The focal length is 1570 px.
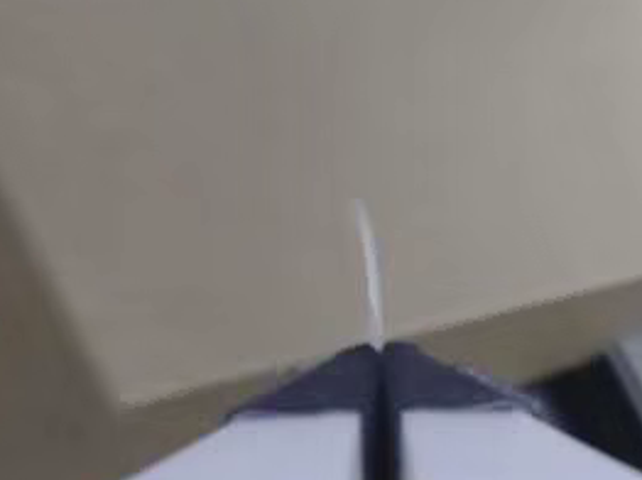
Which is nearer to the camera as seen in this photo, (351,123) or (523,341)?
(351,123)

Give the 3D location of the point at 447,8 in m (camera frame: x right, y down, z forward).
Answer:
(0.028, -0.051, 0.344)

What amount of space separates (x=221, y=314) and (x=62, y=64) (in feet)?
0.138

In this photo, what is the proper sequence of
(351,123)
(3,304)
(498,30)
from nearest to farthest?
1. (3,304)
2. (351,123)
3. (498,30)

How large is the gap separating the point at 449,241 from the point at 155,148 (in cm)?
7.4

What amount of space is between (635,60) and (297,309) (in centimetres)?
21.9

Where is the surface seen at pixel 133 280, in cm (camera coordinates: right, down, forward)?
(-2.5, 0.6, 21.3)

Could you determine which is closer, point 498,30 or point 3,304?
point 3,304

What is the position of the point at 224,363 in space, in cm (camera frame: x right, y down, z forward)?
(-1.3, 1.7, 21.8)

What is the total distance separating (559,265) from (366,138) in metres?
0.059

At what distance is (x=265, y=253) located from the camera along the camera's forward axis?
24.0 cm

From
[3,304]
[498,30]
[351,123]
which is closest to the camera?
[3,304]

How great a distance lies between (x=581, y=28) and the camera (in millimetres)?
407

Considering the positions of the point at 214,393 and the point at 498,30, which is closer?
the point at 214,393

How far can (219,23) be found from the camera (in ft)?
0.871

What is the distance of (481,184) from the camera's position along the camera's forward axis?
1.022 ft

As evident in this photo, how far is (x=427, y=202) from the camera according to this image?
0.950 feet

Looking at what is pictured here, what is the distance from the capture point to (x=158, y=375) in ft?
0.676

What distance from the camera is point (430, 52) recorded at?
1.063ft

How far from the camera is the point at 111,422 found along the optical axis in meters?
0.200

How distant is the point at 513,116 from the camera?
0.341m

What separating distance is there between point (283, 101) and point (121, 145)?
4.8 cm
